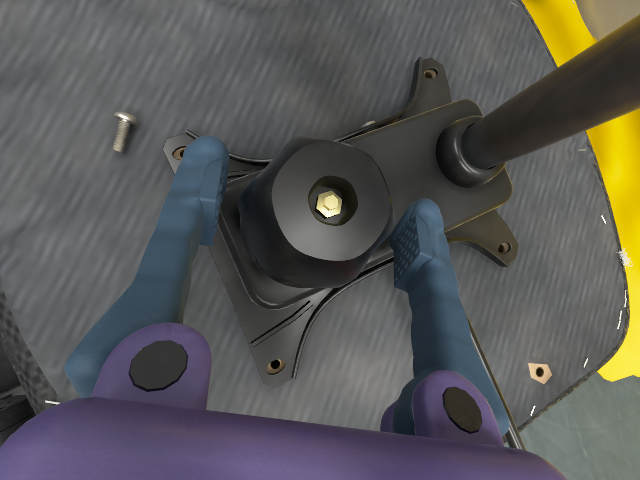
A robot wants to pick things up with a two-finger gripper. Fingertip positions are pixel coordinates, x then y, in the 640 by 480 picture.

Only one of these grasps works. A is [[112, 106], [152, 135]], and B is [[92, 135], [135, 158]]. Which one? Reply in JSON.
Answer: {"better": "A", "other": "slips"}

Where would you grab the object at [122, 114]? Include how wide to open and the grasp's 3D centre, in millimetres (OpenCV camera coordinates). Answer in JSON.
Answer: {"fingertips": [[117, 100], [142, 167]], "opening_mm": 45, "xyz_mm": [-120, -67, 179]}

